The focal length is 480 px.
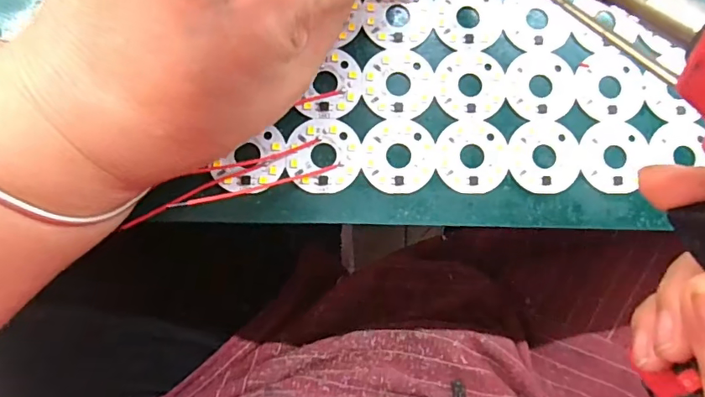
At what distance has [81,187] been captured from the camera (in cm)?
15.6

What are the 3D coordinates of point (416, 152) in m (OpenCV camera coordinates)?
(0.027, -0.020, 0.196)

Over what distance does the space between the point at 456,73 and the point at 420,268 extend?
0.608 ft

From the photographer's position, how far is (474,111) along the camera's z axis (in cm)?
19.6

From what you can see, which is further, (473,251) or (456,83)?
(473,251)

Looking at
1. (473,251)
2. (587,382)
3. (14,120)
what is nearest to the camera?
(14,120)

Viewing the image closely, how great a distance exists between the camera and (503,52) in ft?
0.648

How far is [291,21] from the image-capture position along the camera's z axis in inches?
5.22

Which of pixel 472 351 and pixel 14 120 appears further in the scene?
pixel 472 351

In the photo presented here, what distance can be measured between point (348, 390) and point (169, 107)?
0.620 feet

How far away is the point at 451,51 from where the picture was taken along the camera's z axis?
19.9 centimetres

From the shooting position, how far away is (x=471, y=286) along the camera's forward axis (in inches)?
13.14

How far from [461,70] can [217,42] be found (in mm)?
109

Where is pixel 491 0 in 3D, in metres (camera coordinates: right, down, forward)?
(0.062, -0.088, 0.199)

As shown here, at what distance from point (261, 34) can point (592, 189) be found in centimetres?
14.7

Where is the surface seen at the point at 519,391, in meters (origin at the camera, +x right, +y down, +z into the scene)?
(0.098, 0.111, 0.277)

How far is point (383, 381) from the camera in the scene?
26.8 centimetres

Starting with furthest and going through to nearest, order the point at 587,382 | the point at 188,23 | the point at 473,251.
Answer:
the point at 473,251, the point at 587,382, the point at 188,23

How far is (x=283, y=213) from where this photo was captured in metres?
0.202

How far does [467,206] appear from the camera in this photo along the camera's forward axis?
0.194m

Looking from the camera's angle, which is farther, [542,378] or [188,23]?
[542,378]

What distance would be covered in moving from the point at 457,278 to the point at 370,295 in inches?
2.49
